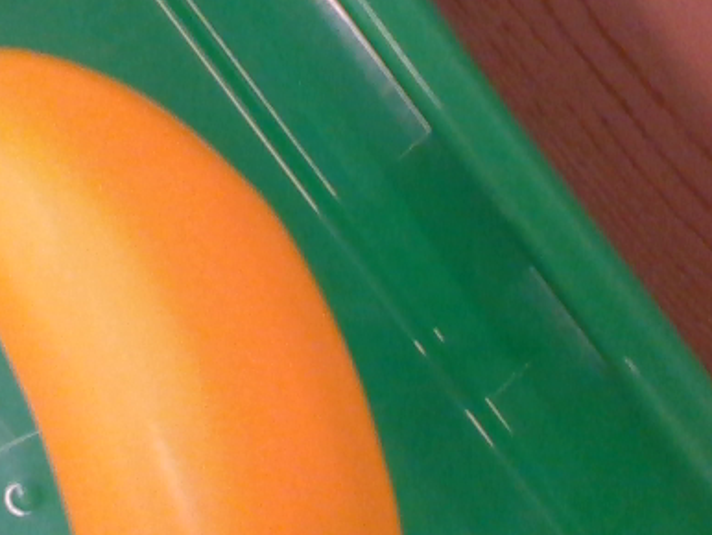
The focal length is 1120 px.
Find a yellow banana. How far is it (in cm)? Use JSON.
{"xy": [150, 299], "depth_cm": 11.7}
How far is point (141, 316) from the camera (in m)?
0.117
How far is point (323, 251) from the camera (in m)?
0.309
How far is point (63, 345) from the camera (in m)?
0.119
